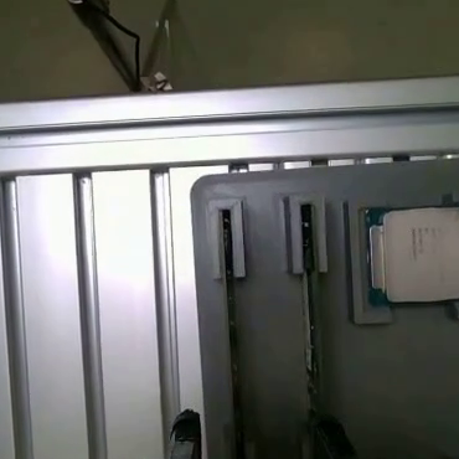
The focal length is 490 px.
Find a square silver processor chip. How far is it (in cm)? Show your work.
Position in the image: (424, 249)
Edges: (422, 209), (428, 301)
Apparent size = √((428 − 422)² + (301 − 209)²) = 92 px
Physical size ≈ 4.2 cm
Depth = focal length × physical size / apparent size = 490 × 4.2 / 92 = 22.4 cm
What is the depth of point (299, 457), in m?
0.237
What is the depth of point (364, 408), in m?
0.236
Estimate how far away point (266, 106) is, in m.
0.240
